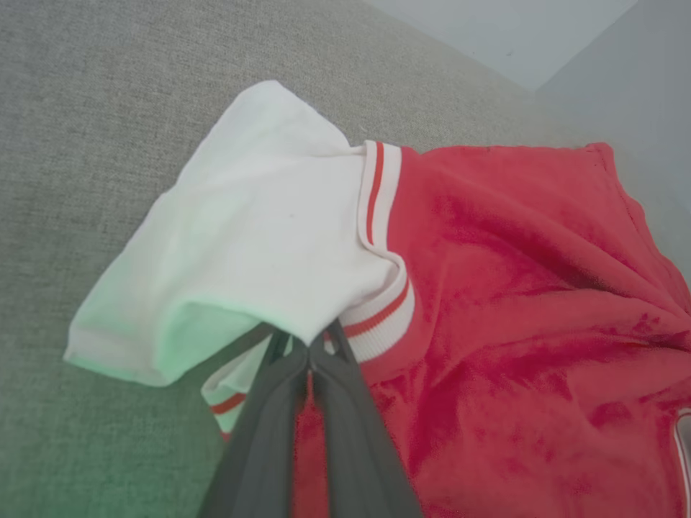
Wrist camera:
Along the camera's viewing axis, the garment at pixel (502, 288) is 18.2 centimeters out.
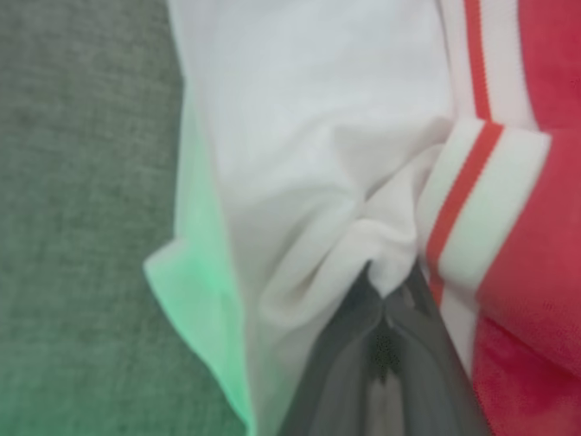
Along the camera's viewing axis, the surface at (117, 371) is 7.2 centimeters out.
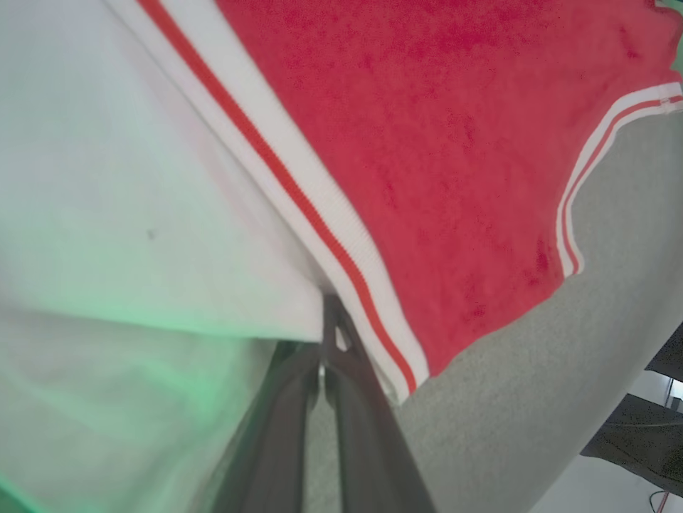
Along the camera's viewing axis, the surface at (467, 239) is 14.0 centimeters out.
